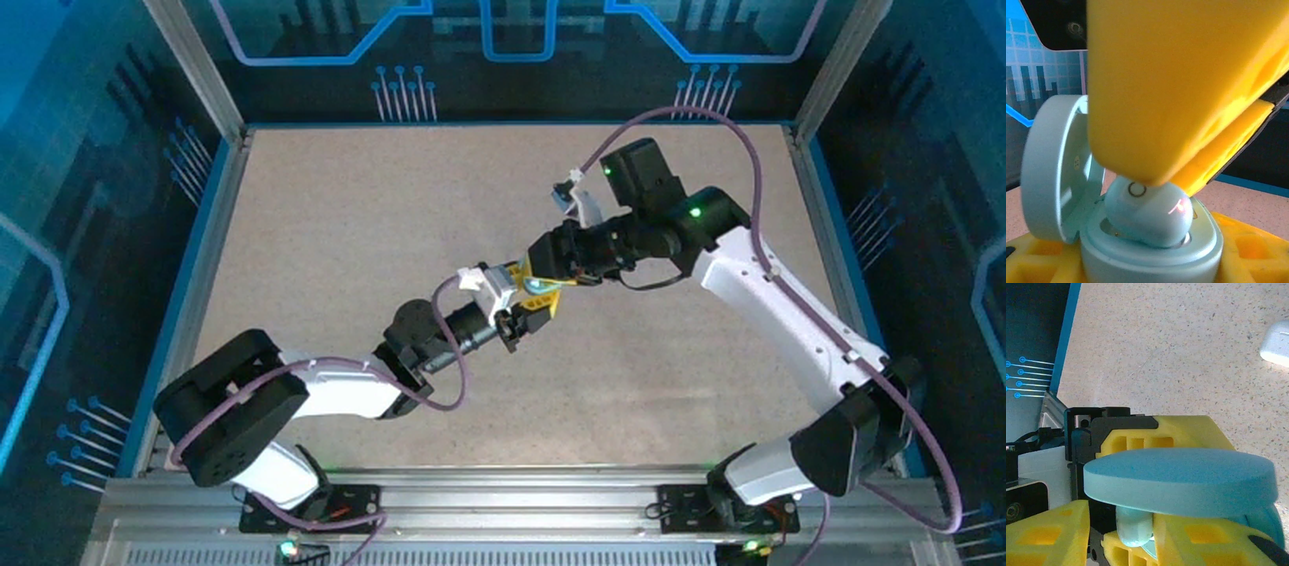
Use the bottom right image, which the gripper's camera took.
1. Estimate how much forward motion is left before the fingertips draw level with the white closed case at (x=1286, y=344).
roughly 194 millimeters
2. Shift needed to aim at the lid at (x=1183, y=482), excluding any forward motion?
15 millimeters right, 35 millimeters up
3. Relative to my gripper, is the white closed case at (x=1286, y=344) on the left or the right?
right
